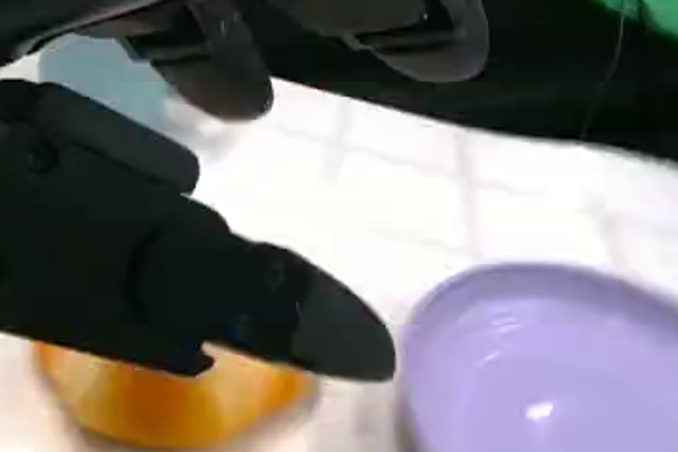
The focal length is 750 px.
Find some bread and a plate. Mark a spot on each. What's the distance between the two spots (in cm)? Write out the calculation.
Bread: at (171, 399), depth ≈ 24.6 cm
Plate: at (620, 445), depth ≈ 29.4 cm
Gap in the image plane ≈ 17.0 cm
Depth gap = 29.4 - 24.6 = 4.8 cm
Distance = √(gap in the image plane² + depth gap²) = √(17.0² + 4.8²) = 17.7 cm
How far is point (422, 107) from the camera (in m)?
0.70
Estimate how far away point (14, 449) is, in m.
0.23
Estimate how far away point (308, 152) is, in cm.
45.4
